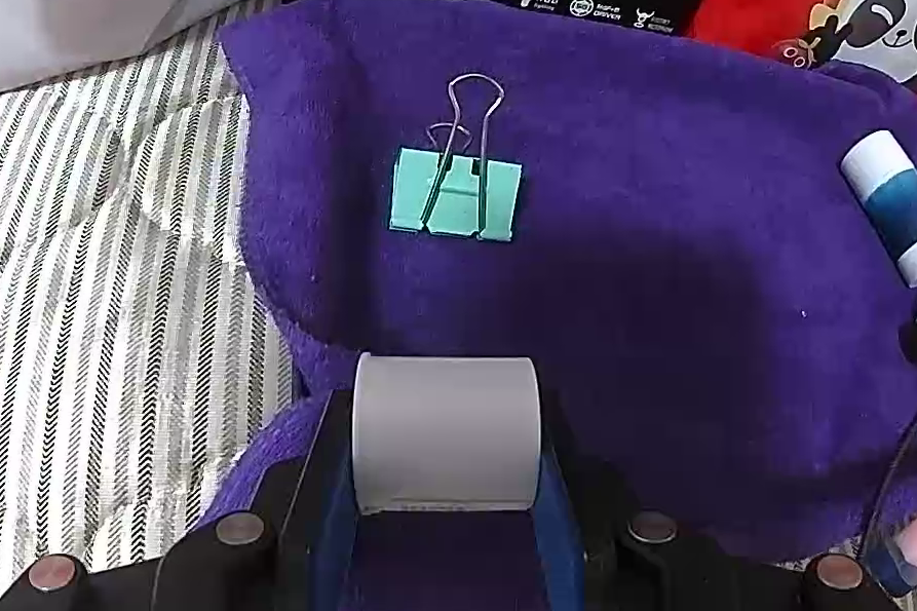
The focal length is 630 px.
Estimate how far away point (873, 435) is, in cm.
20.0
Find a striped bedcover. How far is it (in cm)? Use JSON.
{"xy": [22, 273], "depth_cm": 17.8}
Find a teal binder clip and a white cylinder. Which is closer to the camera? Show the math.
Teal binder clip: at (438, 190), depth ≈ 20.4 cm
White cylinder: at (444, 435), depth ≈ 10.0 cm
Comparison: 10.0 < 20.4
Closer: white cylinder
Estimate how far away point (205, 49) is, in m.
0.249
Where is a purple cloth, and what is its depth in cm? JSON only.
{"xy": [695, 278], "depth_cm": 22.4}
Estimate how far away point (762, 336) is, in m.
0.216
